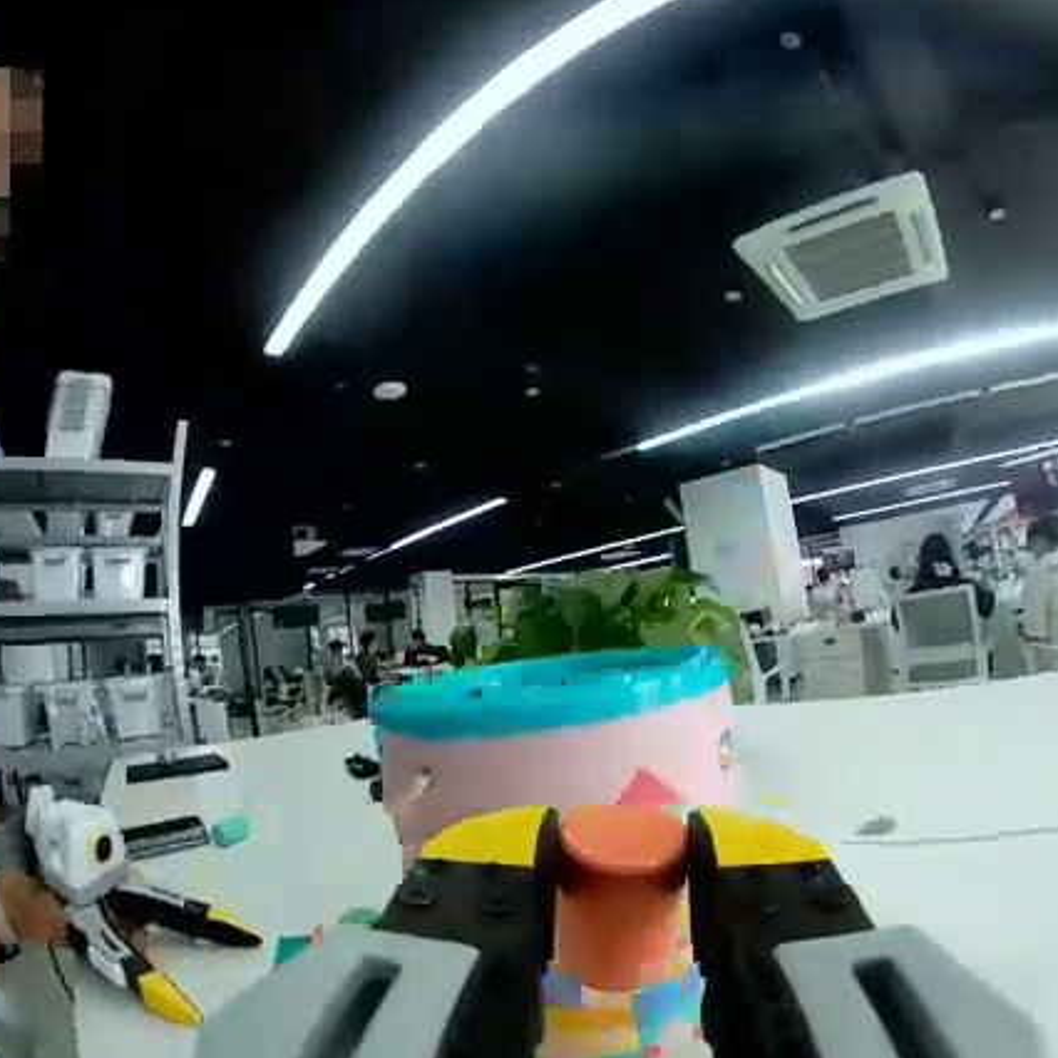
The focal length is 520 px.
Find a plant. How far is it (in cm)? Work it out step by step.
Position in the image: (607, 609)
Opposite edges: (522, 606), (741, 639)
Span in the image = sqrt((741 - 522)^2 + (639 - 606)^2) = 221 px
True span ≈ 26.5 cm
Distance = focal length * true span / span in the image = 520 * 26.5 / 221 = 62.4 cm
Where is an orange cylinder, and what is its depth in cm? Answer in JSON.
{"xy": [619, 902], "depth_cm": 9.4}
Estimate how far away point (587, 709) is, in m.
0.192
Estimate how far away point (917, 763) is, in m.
0.507
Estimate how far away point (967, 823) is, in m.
0.335
